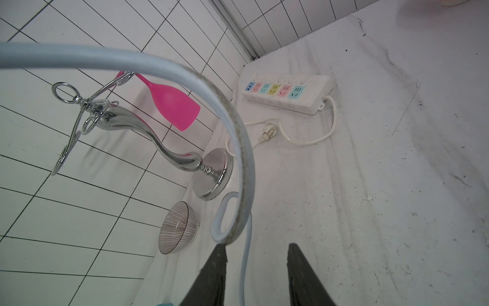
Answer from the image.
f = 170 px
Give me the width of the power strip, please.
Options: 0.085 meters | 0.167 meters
0.085 meters
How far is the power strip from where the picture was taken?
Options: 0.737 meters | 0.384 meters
0.384 meters
